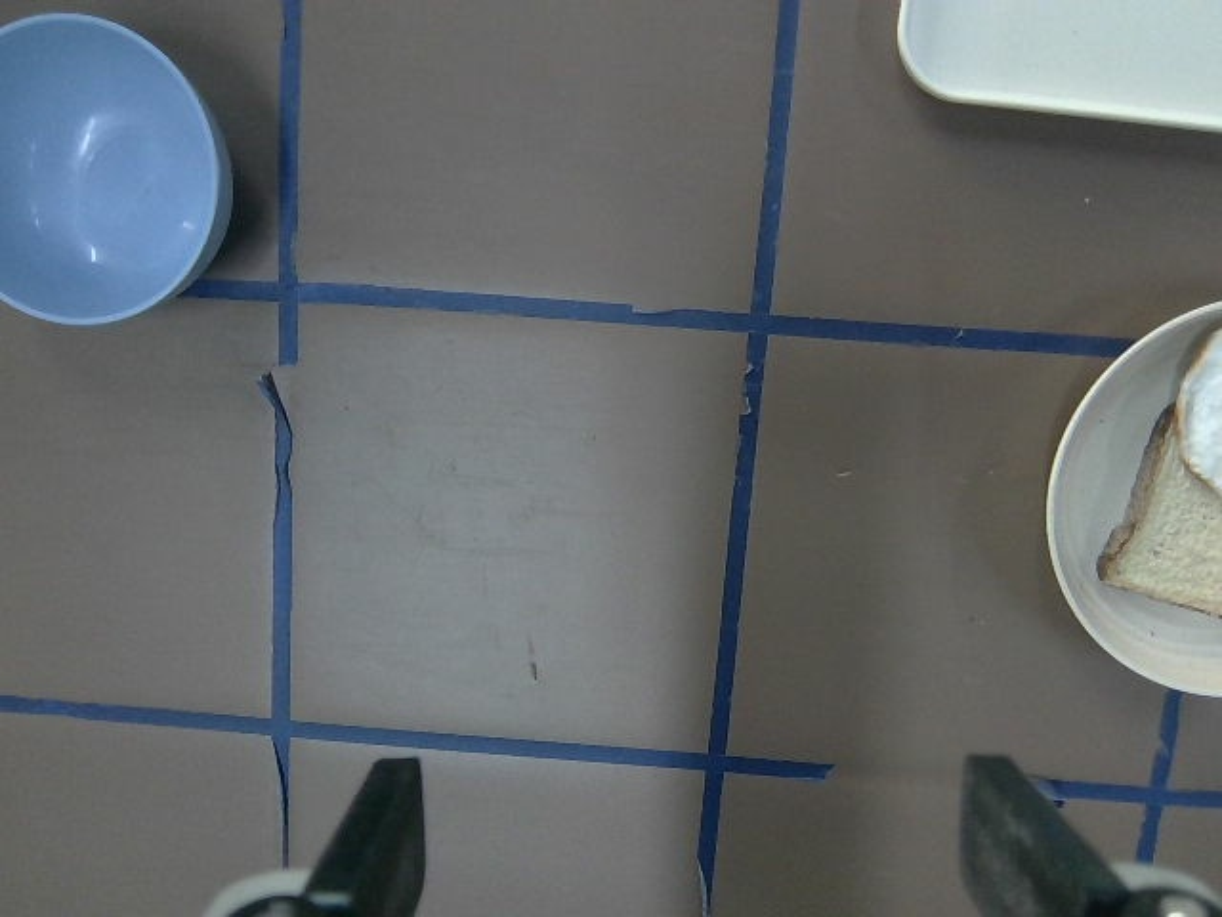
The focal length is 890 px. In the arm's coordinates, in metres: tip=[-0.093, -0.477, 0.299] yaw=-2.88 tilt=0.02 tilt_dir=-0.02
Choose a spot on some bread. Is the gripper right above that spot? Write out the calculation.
Bread: at (1165, 553)
Spot straight below the gripper: (656, 509)
Gap right in the image ~ 0.253 m
Gap up in the image ~ -0.023 m
Image right, in the arm's axes = (cos(yaw), sin(yaw)) = (cos(-2.88), sin(-2.88)) = (-0.966, -0.259)
Image up, in the arm's axes = (-sin(yaw), cos(yaw)) = (0.259, -0.966)
Move = gap right * image right + gap up * image up = 0.253 * (-0.966, -0.259) + (-0.023) * (0.259, -0.966) = (-0.250, -0.043) m
Target = tip + move = (-0.093, -0.477) + (-0.250, -0.043) = (-0.343, -0.520) m
Length of the move = sqrt((-0.250)**2 + (-0.043)**2) = 0.254 m
Lined up (within 0.02 m)? 0.254 >= 0.02, so no
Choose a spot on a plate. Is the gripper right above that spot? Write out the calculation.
Plate: at (1165, 640)
Spot straight below the gripper: (656, 509)
Gap right in the image ~ 0.263 m
Gap up in the image ~ -0.073 m
Image right, in the arm's axes = (cos(yaw), sin(yaw)) = (cos(-2.88), sin(-2.88)) = (-0.966, -0.259)
Image up, in the arm's axes = (-sin(yaw), cos(yaw)) = (0.259, -0.966)
Move = gap right * image right + gap up * image up = 0.263 * (-0.966, -0.259) + (-0.073) * (0.259, -0.966) = (-0.273, 0.002) m
Target = tip + move = (-0.093, -0.477) + (-0.273, 0.002) = (-0.366, -0.475) m
Length of the move = sqrt((-0.273)**2 + 0.002**2) = 0.273 m
Lined up (within 0.02 m)? 0.273 >= 0.02, so no
